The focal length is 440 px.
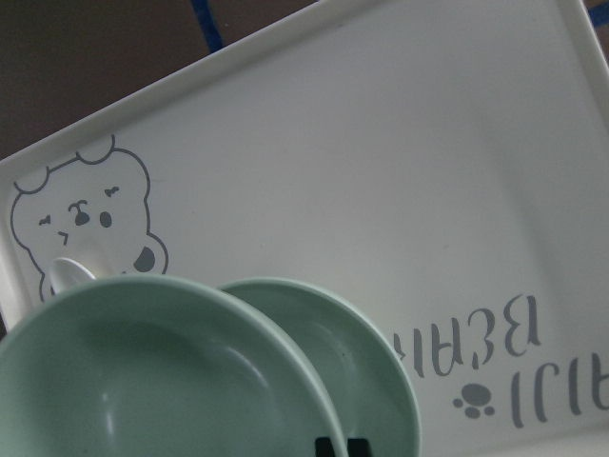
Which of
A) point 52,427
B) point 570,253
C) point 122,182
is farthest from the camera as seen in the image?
point 122,182

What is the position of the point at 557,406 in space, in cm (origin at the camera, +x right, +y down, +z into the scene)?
(12.9, 9.2, 22.5)

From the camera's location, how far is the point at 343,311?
0.24 meters

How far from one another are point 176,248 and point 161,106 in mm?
88

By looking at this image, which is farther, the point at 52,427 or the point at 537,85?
the point at 537,85

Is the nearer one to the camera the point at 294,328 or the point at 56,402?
the point at 56,402

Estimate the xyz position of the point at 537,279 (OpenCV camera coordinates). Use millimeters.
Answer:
(118, 27, 225)

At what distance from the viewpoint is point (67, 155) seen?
289 mm

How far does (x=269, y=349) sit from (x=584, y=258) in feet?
0.53

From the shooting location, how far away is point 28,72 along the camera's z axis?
11.61 inches

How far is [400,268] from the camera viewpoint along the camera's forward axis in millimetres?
241

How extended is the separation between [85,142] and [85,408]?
0.17 m

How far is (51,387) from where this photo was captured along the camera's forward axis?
0.589 ft

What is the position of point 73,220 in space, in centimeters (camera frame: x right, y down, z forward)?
(-15.3, -0.4, 29.0)

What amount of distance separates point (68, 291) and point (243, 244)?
0.10m

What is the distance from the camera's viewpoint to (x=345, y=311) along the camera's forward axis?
0.24 metres

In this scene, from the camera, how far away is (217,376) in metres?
0.18

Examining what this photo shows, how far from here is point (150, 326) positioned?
0.593ft

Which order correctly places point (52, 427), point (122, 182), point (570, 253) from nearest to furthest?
point (52, 427)
point (570, 253)
point (122, 182)

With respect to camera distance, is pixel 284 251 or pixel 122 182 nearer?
pixel 284 251

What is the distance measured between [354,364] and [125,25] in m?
0.25

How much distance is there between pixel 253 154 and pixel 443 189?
10.9 cm

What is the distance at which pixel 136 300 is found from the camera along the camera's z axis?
0.18 metres
